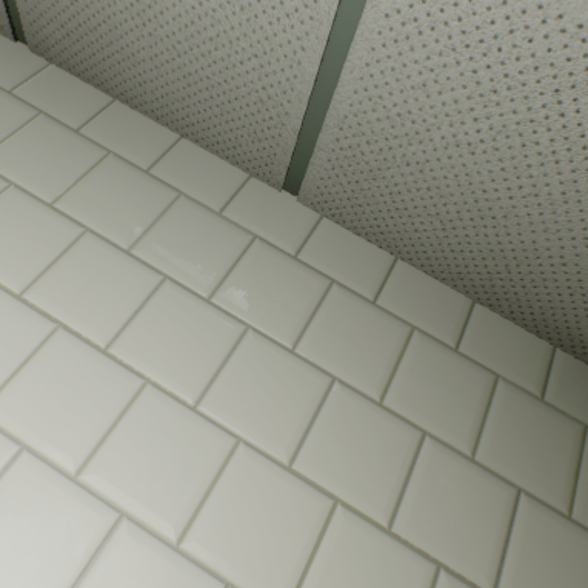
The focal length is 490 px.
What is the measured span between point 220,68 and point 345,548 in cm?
116

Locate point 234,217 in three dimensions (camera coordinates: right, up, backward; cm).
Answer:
(-17, 22, -140)

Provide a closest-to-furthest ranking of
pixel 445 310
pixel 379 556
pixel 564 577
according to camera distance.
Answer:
pixel 379 556 → pixel 564 577 → pixel 445 310

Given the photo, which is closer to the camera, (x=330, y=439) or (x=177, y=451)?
(x=177, y=451)

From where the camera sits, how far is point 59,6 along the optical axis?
1329 millimetres

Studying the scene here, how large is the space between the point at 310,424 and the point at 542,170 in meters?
0.75

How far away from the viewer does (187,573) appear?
0.96m

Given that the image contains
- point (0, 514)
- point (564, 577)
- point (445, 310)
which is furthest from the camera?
point (445, 310)

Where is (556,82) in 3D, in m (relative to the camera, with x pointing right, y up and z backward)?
(0.47, 0.39, -0.92)

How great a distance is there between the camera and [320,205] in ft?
4.73

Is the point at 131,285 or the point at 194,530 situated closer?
the point at 194,530

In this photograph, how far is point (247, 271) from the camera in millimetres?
1320

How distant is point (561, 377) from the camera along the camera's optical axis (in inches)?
54.5

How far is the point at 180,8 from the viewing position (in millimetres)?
1154

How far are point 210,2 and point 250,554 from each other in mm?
1206

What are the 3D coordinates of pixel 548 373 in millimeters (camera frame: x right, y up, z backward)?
(687, -214, -1382)

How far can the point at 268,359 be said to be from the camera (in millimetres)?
1215

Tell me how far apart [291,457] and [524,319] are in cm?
76

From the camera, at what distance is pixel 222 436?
3.62 ft

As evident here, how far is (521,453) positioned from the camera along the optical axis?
1251mm

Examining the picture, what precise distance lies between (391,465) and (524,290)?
1.90 ft

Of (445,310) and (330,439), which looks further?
(445,310)

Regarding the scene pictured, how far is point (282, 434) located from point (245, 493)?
0.15 meters
